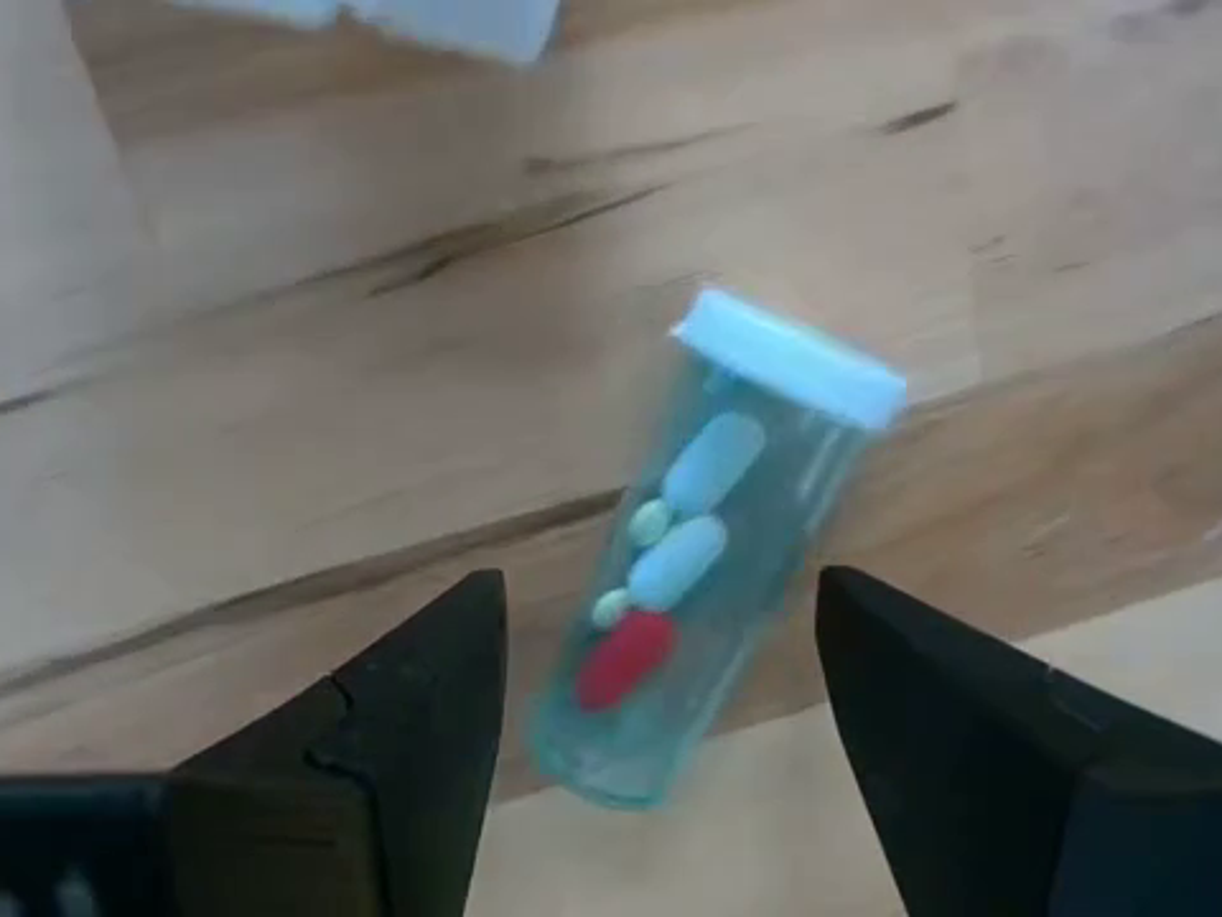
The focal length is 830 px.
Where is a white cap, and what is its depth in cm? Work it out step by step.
Position in the image: (815, 370)
Opposite edges: (687, 311), (899, 410)
Size in the image = √((899 − 687)² + (410 − 311)²) = 234 px
Actual size ≈ 3.4 cm
Depth = focal length × actual size / size in the image = 830 × 3.4 / 234 = 12.1 cm
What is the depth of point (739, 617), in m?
0.12
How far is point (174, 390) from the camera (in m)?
0.10
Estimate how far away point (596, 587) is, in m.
0.12
